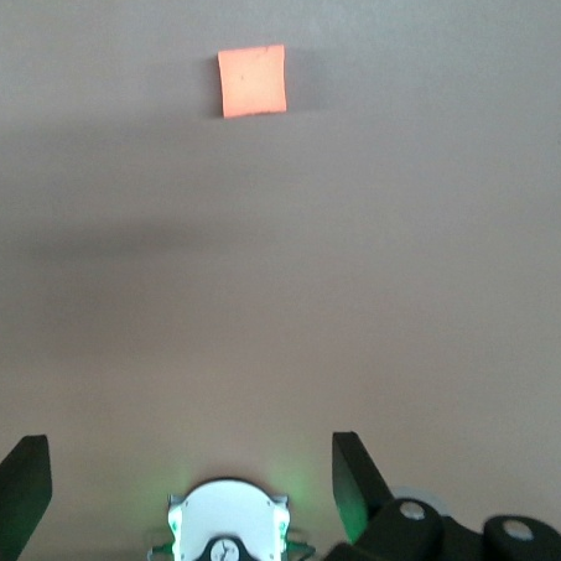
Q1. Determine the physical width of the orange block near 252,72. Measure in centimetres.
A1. 6.0 cm, roughly.

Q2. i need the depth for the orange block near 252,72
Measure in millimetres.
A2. 463 mm.

